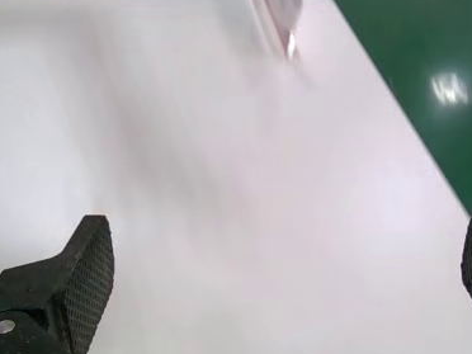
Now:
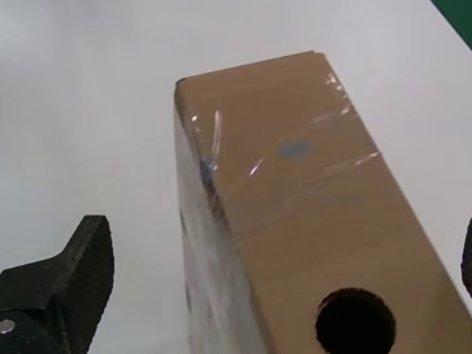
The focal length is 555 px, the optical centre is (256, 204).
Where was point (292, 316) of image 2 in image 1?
out of view
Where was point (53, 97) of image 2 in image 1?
[141, 319]
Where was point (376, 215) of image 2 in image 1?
out of view
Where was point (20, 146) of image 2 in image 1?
out of view
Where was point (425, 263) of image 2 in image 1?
out of view
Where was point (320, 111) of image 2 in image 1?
out of view
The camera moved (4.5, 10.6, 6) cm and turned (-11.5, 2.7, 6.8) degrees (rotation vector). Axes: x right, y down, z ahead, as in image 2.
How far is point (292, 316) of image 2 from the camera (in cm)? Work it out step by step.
Match in image 1: out of view, so can't triangulate
Depth ~ 13.1 cm
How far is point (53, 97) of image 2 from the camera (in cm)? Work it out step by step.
Match in image 1: (141, 319)
Lens distortion: small
With the camera's turn undone = (141, 319) rotated by (11.5, -2.7, -6.8) degrees = (124, 221)
Disparity in y = 221 - 97 = 124 px
Pixels from centre = 221 - 204 = 17 px
Depth = (focal length * move down - pixels from centre * move ahead) / disparity = (555 * 10.6 - 17 * 6) / 124 = (5883 - 102) / 124 = 5781 / 124 = 46.6 cm
